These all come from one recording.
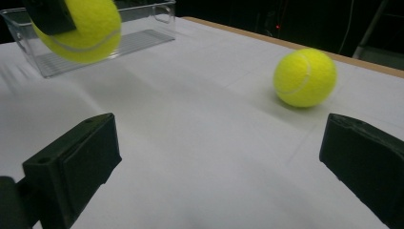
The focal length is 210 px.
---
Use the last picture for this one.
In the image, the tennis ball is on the right.
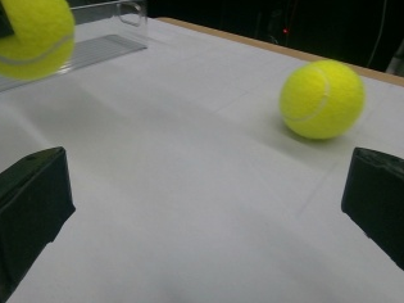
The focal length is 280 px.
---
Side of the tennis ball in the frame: right.
